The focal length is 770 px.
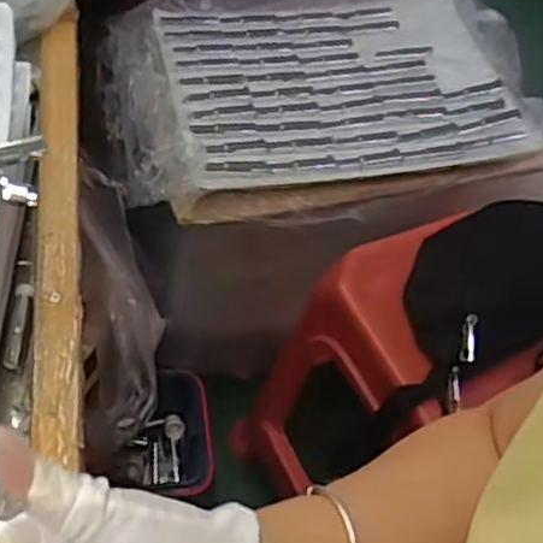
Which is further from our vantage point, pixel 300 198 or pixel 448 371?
pixel 300 198

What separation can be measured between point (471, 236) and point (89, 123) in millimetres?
471

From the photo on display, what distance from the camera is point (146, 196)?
867 millimetres

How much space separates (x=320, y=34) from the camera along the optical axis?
1.058 m

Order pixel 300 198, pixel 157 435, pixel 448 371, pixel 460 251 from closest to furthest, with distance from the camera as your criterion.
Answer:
pixel 448 371 < pixel 460 251 < pixel 300 198 < pixel 157 435

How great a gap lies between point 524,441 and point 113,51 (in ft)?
2.706

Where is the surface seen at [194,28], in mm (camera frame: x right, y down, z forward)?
(-103, -322, 1027)

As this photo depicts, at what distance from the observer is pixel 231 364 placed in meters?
1.166

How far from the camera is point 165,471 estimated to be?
1176 millimetres

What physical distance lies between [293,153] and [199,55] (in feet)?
0.659

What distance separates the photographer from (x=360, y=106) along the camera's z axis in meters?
0.976

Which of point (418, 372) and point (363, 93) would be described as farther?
point (363, 93)

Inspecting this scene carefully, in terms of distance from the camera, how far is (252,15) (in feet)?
3.510

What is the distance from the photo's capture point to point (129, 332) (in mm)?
812

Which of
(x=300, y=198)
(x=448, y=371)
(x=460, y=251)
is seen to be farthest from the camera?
(x=300, y=198)

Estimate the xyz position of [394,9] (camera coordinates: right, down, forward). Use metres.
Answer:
(0.169, -0.363, 1.089)

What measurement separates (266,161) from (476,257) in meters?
0.260

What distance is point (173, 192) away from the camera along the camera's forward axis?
860 mm

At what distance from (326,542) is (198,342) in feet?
2.582

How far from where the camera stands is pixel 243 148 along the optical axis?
2.952ft

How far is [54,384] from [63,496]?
19.4cm

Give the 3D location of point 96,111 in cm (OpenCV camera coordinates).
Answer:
(-21.7, -19.8, 94.9)

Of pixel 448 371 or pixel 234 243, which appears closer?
pixel 448 371
